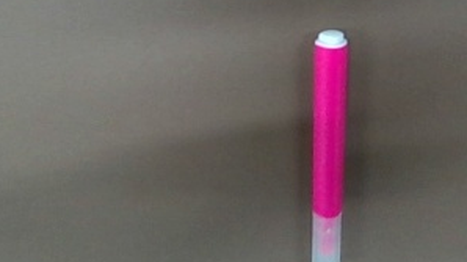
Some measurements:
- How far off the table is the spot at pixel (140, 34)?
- 0.00 m
